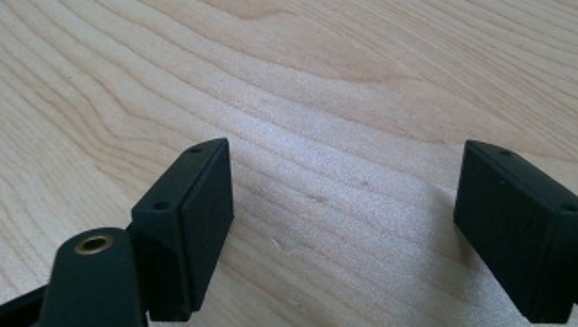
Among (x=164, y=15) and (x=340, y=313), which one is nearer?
(x=340, y=313)

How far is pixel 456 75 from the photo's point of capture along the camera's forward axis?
0.126m

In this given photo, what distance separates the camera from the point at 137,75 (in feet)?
0.435

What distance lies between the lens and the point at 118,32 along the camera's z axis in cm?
14.2

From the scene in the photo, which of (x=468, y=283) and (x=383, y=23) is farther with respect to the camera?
(x=383, y=23)

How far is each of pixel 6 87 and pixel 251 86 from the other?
8.2cm

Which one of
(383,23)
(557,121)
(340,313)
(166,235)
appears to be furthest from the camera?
(383,23)

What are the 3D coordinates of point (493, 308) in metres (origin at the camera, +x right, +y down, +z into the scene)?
(0.051, 0.036, 0.093)

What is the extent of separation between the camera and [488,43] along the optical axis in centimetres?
13.2

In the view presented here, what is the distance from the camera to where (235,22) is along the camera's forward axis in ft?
0.466

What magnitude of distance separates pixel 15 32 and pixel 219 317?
12.8cm

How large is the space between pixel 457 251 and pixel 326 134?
0.050m

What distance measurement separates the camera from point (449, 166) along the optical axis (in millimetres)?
111

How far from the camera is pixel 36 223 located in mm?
111

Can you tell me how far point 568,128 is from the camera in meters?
0.115

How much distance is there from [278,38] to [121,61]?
55 millimetres

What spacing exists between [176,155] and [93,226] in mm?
29

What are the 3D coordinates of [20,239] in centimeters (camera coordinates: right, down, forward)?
(-7.2, 2.0, 10.9)

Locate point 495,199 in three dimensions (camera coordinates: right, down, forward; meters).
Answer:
(0.042, 0.007, 0.075)

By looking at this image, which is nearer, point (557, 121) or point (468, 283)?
point (468, 283)

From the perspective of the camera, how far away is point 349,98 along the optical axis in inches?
4.88

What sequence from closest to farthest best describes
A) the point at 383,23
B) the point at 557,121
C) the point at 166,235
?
1. the point at 166,235
2. the point at 557,121
3. the point at 383,23
